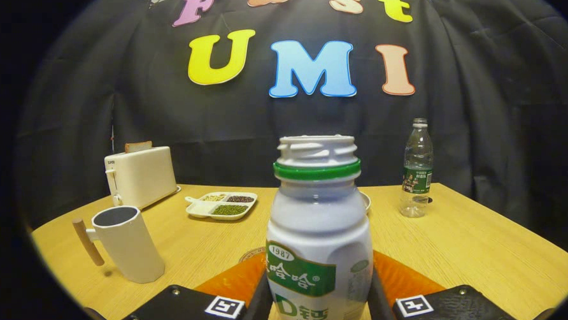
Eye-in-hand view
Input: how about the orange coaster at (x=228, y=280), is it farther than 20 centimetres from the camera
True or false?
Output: false
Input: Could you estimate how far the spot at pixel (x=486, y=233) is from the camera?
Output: The depth is 22.2 centimetres.
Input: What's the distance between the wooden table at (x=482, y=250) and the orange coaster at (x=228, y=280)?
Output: 36.2 centimetres
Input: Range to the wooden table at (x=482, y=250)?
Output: The depth is 18.3 centimetres.
